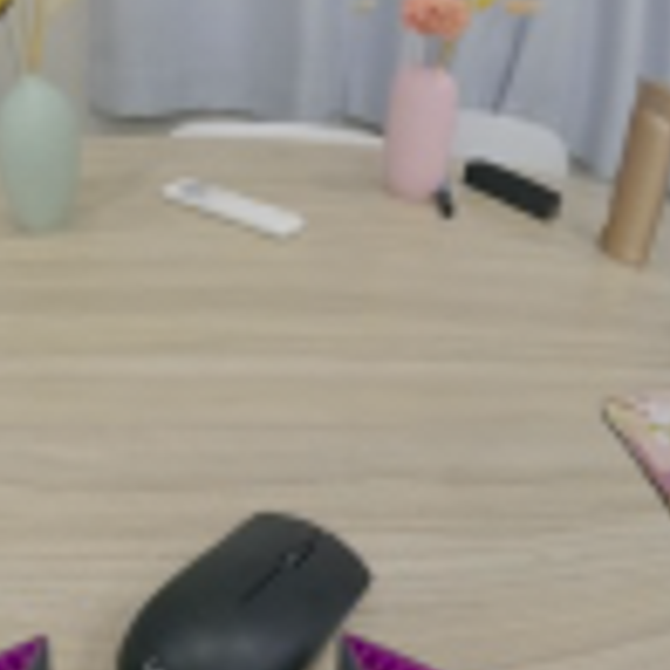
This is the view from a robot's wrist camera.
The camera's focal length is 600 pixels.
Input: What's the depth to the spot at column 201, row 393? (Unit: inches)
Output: About 12.5 inches.
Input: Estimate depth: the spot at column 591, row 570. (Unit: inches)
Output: About 10.3 inches.
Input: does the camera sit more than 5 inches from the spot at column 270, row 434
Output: Yes.
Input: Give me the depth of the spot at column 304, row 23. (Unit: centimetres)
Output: About 95.5 centimetres.
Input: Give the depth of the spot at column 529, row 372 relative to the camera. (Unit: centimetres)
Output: About 39.5 centimetres.
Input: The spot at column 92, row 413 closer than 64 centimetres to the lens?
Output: Yes.
